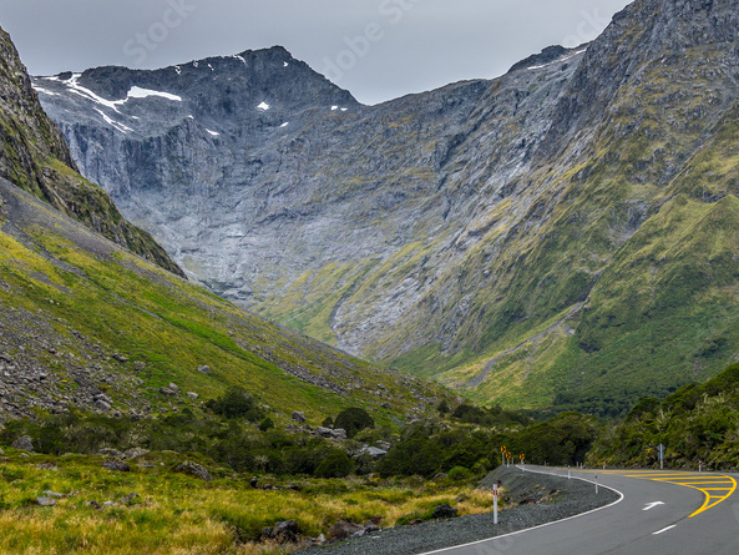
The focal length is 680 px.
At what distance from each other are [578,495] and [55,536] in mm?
19738

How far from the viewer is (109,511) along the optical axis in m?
21.3

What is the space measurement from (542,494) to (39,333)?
194 ft

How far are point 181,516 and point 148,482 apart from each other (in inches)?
370

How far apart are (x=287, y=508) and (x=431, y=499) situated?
8.27m

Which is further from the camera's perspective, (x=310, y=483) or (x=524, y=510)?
(x=310, y=483)

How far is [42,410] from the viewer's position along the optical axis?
61028 mm

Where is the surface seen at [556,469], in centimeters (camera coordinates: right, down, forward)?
(1518, 1553, 5385)

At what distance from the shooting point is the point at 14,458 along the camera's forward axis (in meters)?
35.7

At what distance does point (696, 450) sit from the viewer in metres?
48.8

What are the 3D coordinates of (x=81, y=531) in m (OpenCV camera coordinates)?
(-7.25, 6.51, 18.51)

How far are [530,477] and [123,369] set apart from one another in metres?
53.4

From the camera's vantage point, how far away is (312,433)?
264ft

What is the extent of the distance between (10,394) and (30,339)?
39.5ft

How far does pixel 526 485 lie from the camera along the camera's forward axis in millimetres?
36455

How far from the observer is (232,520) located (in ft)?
70.4

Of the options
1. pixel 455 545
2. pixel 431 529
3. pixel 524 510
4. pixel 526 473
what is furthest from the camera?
pixel 526 473

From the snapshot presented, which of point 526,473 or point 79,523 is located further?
point 526,473

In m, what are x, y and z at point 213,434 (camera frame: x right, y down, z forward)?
(-13.95, 14.41, 64.80)

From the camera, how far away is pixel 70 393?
219 ft

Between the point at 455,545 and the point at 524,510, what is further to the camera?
the point at 524,510

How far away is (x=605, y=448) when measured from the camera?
7105 cm

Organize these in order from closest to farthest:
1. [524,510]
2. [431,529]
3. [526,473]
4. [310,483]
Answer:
[431,529]
[524,510]
[310,483]
[526,473]
